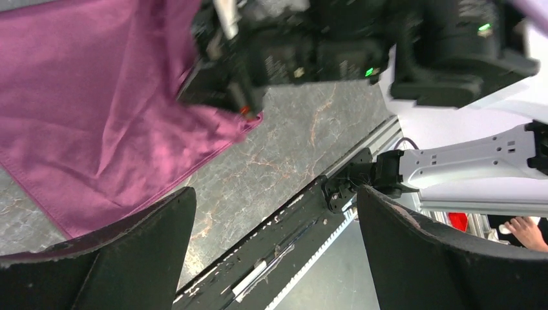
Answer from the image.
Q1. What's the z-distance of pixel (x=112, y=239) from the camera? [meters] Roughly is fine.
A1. about 0.08 meters

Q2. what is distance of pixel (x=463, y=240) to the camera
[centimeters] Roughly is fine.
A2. about 7 centimeters

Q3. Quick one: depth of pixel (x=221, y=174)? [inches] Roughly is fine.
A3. about 16 inches

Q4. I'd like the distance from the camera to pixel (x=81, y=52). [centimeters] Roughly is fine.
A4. about 31 centimeters

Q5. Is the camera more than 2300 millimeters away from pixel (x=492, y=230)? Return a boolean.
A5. false

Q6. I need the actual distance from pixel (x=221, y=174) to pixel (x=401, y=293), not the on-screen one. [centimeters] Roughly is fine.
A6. about 35 centimeters

